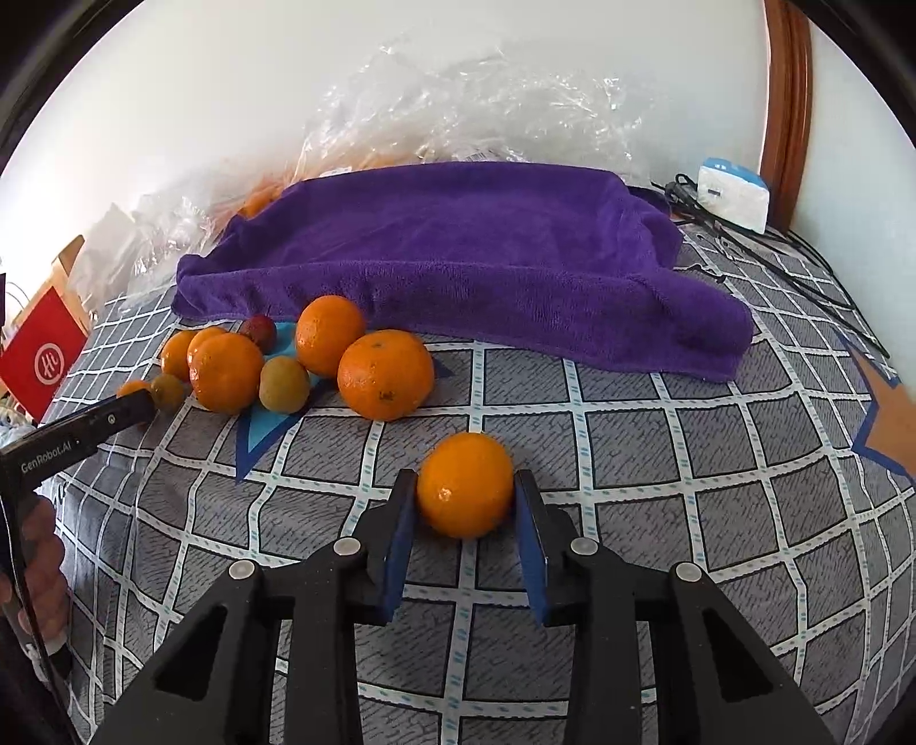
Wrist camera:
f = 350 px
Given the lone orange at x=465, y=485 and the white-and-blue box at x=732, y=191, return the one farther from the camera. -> The white-and-blue box.
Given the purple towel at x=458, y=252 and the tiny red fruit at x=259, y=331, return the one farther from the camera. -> The purple towel.
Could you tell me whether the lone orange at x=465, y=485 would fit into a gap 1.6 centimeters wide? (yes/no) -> No.
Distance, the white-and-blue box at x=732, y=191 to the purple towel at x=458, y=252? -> 32.1 centimeters.
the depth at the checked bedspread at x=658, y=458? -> 12.4 centimeters.
